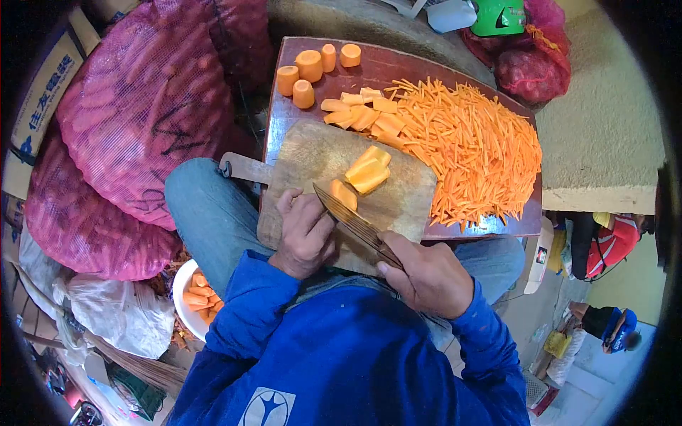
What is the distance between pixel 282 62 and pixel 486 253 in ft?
2.061

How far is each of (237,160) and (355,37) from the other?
622 mm

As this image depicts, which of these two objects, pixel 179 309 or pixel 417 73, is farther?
pixel 179 309

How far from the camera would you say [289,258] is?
29.8cm

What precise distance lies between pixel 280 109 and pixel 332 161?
5.96 inches

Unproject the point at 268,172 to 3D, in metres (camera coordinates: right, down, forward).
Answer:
(-0.119, -0.077, 0.354)

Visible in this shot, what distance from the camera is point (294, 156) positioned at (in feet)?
1.163

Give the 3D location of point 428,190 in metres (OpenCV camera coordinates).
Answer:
(0.173, -0.053, 0.397)

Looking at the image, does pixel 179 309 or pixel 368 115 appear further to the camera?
pixel 179 309

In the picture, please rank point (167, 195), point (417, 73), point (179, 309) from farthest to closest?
point (179, 309)
point (417, 73)
point (167, 195)

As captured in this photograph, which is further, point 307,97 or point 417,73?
point 417,73

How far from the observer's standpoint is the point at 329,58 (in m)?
0.332

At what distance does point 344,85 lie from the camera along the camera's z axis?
389 mm

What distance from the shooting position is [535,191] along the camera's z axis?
1.664 feet

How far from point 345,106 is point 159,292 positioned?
0.984 meters

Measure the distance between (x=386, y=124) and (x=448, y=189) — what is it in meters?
0.182

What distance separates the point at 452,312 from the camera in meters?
0.224

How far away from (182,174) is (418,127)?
435 mm

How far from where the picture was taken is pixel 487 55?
534mm

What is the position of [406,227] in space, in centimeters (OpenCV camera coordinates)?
(12.4, 1.9, 39.3)

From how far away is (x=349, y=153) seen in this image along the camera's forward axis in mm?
370

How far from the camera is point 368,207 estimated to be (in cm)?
38.1

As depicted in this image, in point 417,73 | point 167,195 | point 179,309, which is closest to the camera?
point 167,195
